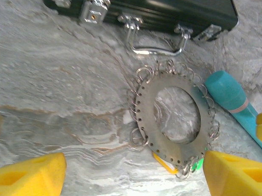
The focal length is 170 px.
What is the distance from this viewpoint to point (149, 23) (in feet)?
0.765

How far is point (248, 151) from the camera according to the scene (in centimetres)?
30.2

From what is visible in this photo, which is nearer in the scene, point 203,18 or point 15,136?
point 15,136

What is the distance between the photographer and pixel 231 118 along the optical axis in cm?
30.5

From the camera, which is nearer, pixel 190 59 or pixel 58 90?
pixel 58 90

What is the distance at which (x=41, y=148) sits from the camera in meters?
0.159

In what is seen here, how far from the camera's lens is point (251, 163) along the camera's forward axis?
7.2 cm

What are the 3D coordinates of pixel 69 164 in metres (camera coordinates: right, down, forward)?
(-0.062, 0.067, 0.167)

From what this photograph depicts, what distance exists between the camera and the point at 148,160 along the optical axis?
207 mm

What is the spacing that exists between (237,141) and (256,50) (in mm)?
276

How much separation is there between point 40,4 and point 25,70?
0.285 ft

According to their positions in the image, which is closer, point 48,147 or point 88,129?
point 48,147

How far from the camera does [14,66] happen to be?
0.167m

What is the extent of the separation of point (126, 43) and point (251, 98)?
0.996ft

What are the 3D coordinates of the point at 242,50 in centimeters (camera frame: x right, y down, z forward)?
(26.4, -11.2, 38.9)

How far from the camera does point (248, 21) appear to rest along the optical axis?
447mm

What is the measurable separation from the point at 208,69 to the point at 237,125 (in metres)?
0.118
